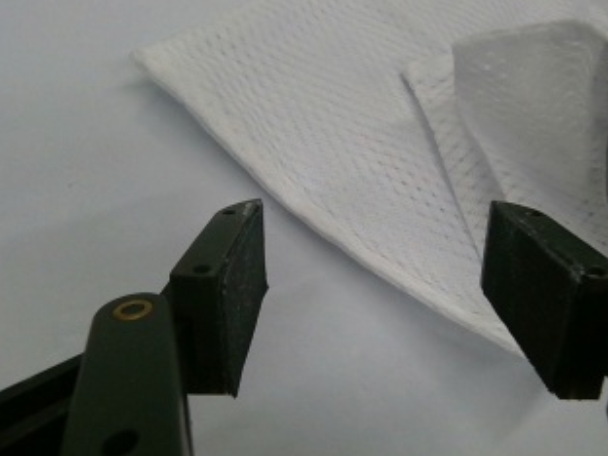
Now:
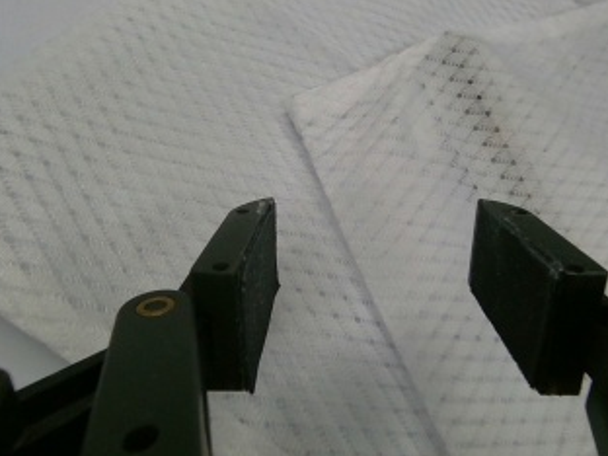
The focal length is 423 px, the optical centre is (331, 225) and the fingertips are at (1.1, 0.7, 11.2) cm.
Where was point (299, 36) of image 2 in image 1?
[406, 22]
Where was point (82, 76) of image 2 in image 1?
[261, 32]
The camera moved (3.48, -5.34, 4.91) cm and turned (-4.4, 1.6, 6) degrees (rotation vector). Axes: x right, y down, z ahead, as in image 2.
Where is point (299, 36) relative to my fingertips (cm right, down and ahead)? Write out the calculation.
In image 1: (406, 22)
Lens distortion: small
With the camera's turn undone = (406, 22) rotated by (4.4, -1.6, -6) degrees = (373, -25)
Disparity in x = 373 - 299 = 74 px
Pixels from centre = 373 - 331 = 42 px
Depth = (focal length * move right - pixels from centre * move ahead) / disparity = (423 * 3.48 - 42 * 4.91) / 74 = (1472.04 - 206.22) / 74 = 1265.82 / 74 = 17.1 cm
Right of the camera = (x - centre x) * depth / focal length = (299 - 331) * 17.1 / 423 = -1.3 cm
Down from the camera = (y - centre y) * depth / focal length = (36 - 225) * 17.1 / 423 = -7.6 cm
Offset = (right, down, depth) - fingertips = (-1.3, -7.6, 17.1) - (1.1, 0.7, 11.2) = (-2.4, -8.3, 5.9) cm
Between the fingers? no
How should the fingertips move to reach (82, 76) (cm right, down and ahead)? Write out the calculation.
In image 1: (261, 32)
Lens distortion: small
With the camera's turn undone = (261, 32) rotated by (4.4, -1.6, -6) degrees = (223, 0)
Disparity in x = 223 - 82 = 141 px
Pixels from centre = 223 - 331 = -108 px
Depth = (focal length * move right - pixels from centre * move ahead) / disparity = (423 * 3.48 - (-108) * 4.91) / 141 = (1472.04 - (-530.28)) / 141 = 2002.32 / 141 = 14.2 cm
Right of the camera = (x - centre x) * depth / focal length = (82 - 331) * 14.2 / 423 = -8.4 cm
Down from the camera = (y - centre y) * depth / focal length = (76 - 225) * 14.2 / 423 = -5.0 cm
Offset = (right, down, depth) - fingertips = (-8.4, -5.0, 14.2) - (1.1, 0.7, 11.2) = (-9.5, -5.7, 3.0) cm
Between the fingers? no
